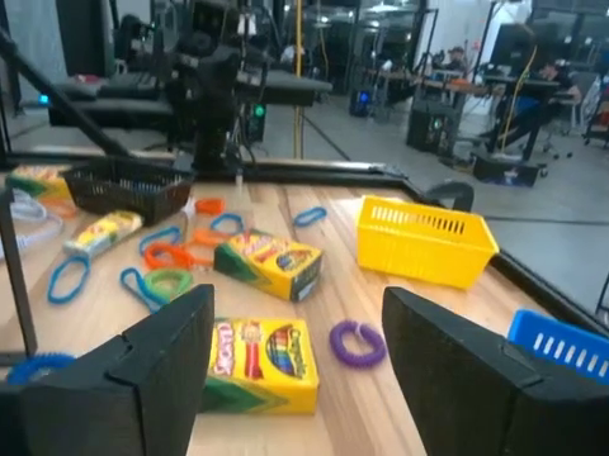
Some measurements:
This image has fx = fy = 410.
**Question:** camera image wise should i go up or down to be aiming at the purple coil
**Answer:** down

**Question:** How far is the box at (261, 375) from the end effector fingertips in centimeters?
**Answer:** 18.9 cm

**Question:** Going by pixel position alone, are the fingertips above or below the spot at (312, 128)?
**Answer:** below

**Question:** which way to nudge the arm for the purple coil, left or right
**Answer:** right

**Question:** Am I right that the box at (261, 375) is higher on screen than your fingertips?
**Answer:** nope

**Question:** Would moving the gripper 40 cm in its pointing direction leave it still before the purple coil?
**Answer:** nope

